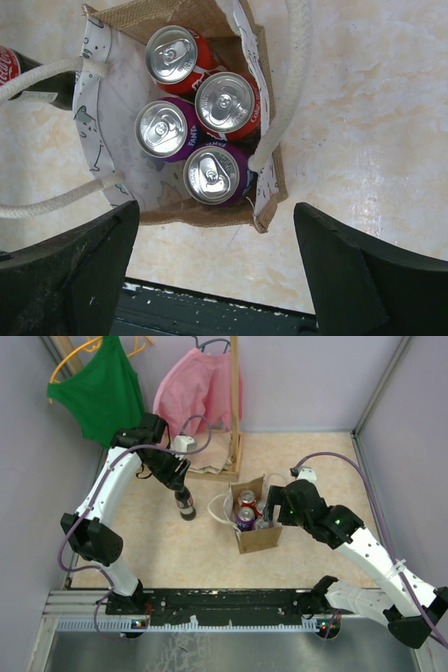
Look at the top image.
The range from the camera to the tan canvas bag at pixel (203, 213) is 238 mm.
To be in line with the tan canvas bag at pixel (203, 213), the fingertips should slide 14 mm to the left.
